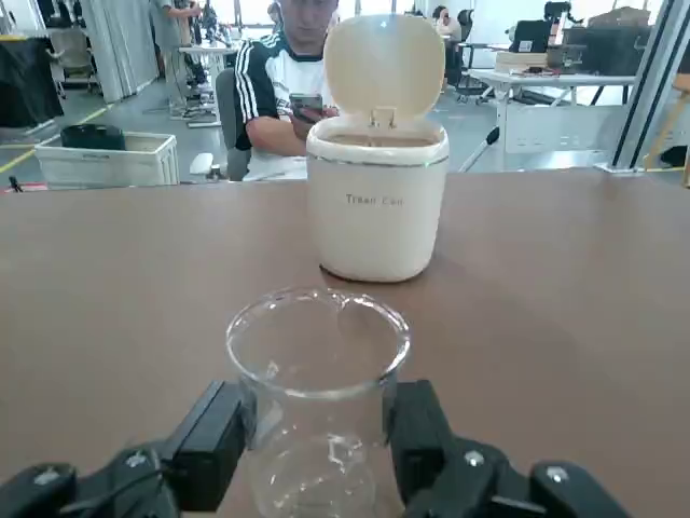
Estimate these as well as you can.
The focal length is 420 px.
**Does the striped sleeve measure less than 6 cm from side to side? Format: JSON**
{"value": false}

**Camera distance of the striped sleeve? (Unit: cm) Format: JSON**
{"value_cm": 113.7}

